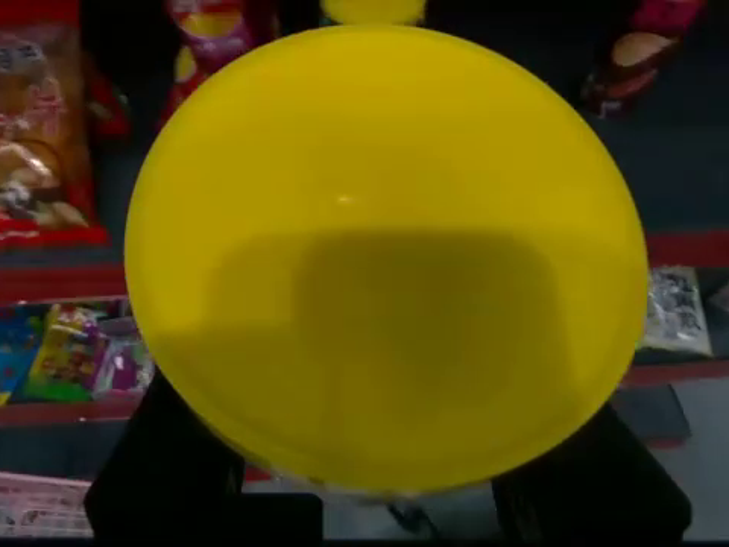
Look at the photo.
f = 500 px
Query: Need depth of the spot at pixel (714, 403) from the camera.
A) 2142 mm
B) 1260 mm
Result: B
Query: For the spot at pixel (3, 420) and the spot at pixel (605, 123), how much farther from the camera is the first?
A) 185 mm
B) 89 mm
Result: A
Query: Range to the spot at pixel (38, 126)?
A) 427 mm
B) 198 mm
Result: A
